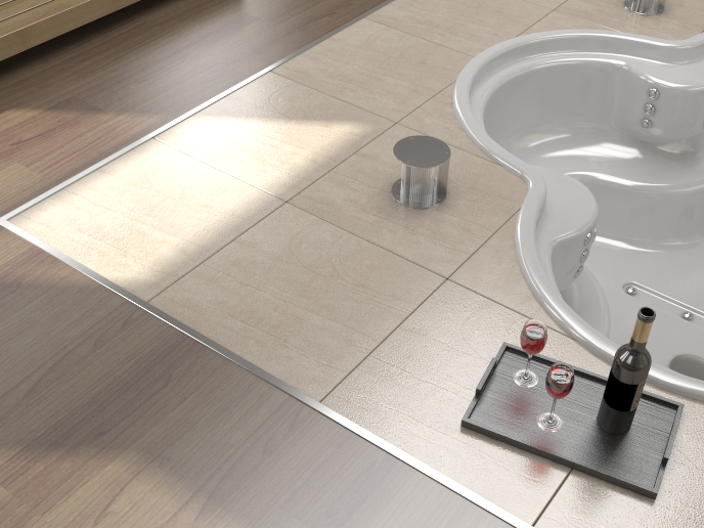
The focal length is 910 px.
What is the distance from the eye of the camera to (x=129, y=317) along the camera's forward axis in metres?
2.05

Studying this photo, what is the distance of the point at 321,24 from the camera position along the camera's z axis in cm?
318

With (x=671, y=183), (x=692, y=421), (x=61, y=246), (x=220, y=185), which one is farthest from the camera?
(x=671, y=183)

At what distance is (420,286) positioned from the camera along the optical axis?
214cm

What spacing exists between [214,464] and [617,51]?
2157mm

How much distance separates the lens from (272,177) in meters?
2.48

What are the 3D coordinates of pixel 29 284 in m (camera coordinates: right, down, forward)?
(-0.74, 0.05, 2.14)

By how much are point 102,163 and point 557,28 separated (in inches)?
65.2

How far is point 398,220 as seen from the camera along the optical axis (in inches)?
92.0

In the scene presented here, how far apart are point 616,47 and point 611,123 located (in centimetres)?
27

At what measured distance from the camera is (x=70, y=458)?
5.76ft

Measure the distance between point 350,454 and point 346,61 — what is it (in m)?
1.59

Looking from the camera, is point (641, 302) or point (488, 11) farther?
point (488, 11)

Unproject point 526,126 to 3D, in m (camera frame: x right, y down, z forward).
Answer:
(0.63, -0.49, 3.24)

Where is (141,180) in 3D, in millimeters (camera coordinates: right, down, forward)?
(-557, -221, 2457)

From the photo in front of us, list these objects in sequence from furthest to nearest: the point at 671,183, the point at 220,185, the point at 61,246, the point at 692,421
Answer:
the point at 671,183
the point at 220,185
the point at 61,246
the point at 692,421

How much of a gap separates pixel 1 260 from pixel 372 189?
0.93 meters

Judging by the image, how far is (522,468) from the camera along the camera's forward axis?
1.74m

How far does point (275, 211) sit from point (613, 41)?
1490 millimetres

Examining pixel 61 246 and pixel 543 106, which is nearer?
pixel 61 246

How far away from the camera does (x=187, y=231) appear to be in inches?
90.3

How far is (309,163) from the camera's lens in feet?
8.30
